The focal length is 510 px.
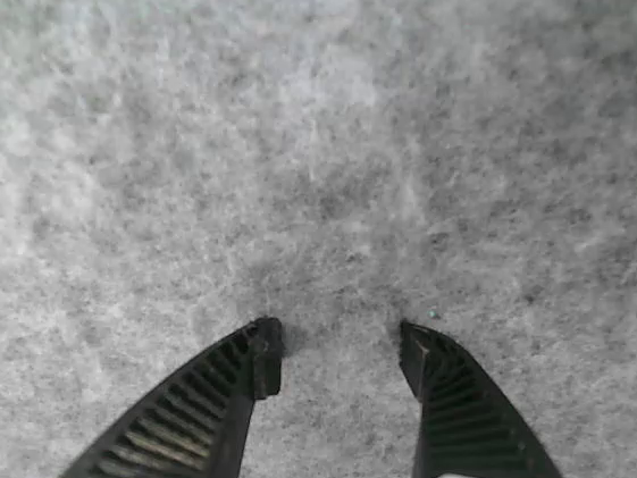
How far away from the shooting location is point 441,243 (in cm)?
10.9

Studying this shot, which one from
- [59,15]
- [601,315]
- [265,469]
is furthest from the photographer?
[265,469]

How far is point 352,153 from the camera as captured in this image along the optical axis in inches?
4.00

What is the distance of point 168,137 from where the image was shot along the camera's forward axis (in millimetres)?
101

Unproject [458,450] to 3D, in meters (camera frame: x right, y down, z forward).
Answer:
(0.023, 0.035, 0.085)

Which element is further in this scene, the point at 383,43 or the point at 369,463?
the point at 369,463

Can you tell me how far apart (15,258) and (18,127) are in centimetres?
2.9

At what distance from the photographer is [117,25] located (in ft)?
0.308

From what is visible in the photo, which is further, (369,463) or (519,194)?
(369,463)

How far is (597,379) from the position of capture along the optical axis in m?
0.122

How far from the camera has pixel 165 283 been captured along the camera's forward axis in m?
0.114

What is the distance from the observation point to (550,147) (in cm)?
10.0

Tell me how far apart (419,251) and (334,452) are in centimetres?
6.0

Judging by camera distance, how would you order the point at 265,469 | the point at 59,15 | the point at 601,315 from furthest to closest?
the point at 265,469, the point at 601,315, the point at 59,15

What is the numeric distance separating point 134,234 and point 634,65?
0.103 metres

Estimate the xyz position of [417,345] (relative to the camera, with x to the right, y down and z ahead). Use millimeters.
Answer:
(21, 23, 109)

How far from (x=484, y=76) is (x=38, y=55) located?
0.083 metres

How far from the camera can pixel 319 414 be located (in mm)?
128

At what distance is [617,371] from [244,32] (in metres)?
0.112

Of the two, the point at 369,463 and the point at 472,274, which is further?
the point at 369,463

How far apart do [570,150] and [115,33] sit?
89 mm

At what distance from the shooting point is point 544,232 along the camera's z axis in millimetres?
107

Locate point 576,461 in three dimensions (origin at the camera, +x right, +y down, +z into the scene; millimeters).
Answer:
(67, 58, 132)
